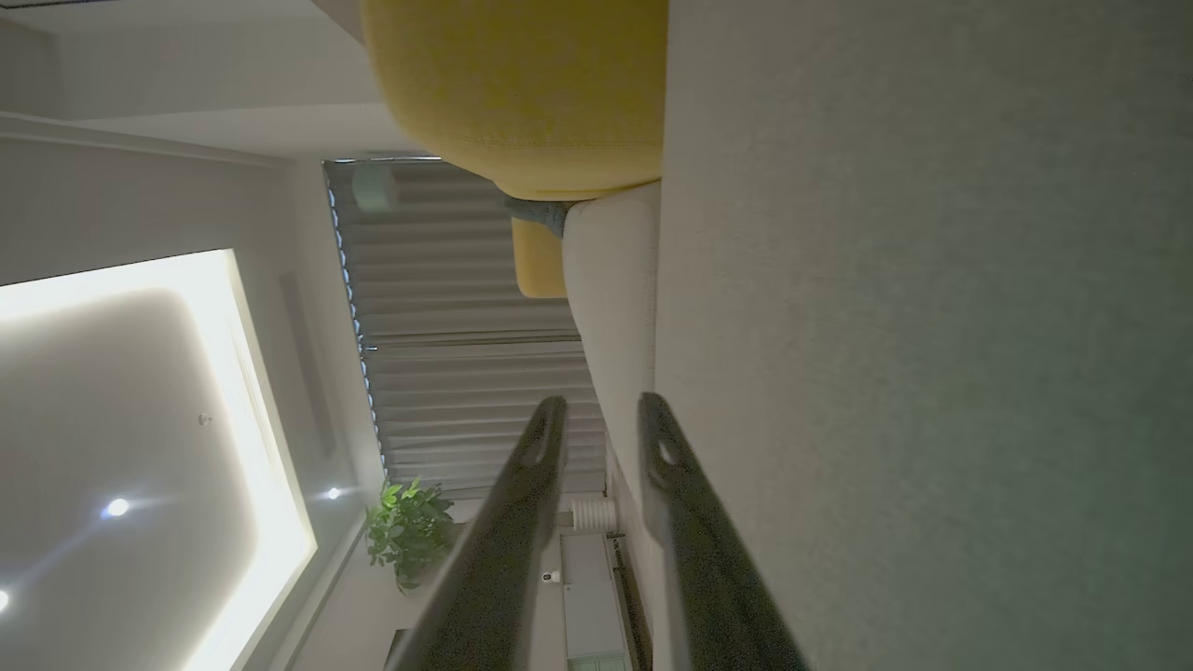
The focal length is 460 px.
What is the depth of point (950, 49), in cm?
11.2
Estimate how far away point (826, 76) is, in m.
0.160
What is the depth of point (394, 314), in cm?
388.2
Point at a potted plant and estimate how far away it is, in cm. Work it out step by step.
Position in the image: (412, 527)
Endpoints: (375, 564), (440, 492)
Size in the image = sqrt((440 - 375)**2 + (564 - 492)**2) = 97 px
Real size ~ 78.6 cm
Distance from the camera = focal length * real size / size in the image = 460 * 78.6 / 97 = 372.7 cm
